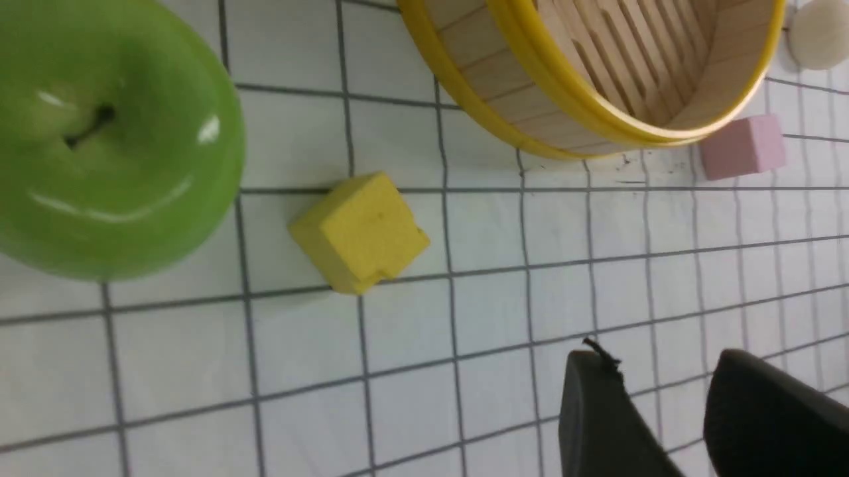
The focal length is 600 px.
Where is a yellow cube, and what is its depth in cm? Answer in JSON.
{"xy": [357, 232], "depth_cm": 21.8}
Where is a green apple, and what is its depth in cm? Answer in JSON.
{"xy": [113, 140], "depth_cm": 14.7}
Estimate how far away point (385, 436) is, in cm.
26.5
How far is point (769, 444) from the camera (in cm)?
9.5
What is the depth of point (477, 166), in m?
0.292
